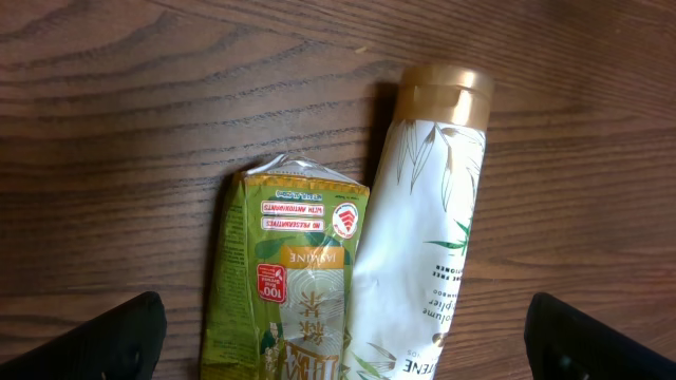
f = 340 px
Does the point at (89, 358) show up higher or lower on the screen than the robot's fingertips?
In the image, the point at (89, 358) appears lower than the robot's fingertips.
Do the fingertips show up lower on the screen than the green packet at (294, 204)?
Yes.
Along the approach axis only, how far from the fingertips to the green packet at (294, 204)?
4 centimeters or so.
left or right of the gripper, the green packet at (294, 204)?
Hmm, left.
